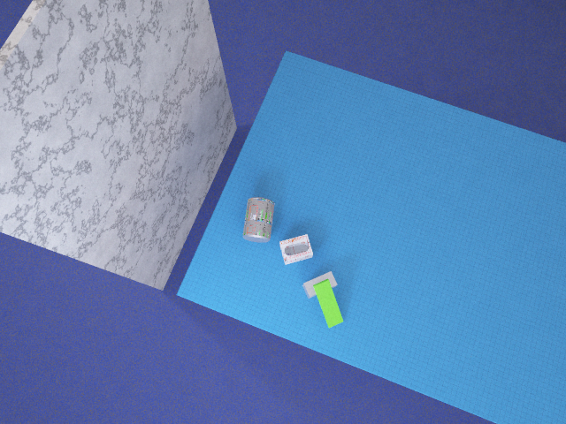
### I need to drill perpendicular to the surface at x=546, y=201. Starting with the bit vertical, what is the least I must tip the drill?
0°.

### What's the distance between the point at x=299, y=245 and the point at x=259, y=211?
143 mm.

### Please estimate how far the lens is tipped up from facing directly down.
16°.

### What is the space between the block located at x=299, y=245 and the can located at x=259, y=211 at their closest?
27 mm.

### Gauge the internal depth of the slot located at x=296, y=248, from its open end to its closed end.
33 mm.

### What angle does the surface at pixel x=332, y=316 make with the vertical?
55°.

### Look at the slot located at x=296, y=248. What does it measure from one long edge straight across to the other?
28 mm.

